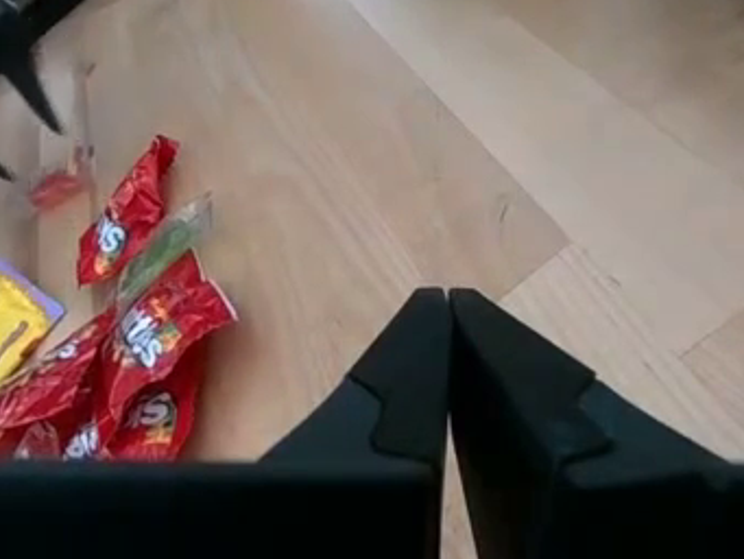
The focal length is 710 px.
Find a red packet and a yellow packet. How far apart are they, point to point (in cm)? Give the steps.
Red packet: at (112, 239), depth ≈ 36.4 cm
Yellow packet: at (1, 315), depth ≈ 37.1 cm
Offset across the image ≈ 7.5 cm
Depth offset = 37.1 − 36.4 = 0.7 cm
Total distance = √(offset across the image² + depth offset²) = √(7.5² + 0.7²) = 7.5 cm
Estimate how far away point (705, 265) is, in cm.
20.0
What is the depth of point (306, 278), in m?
0.284
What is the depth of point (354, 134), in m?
0.324
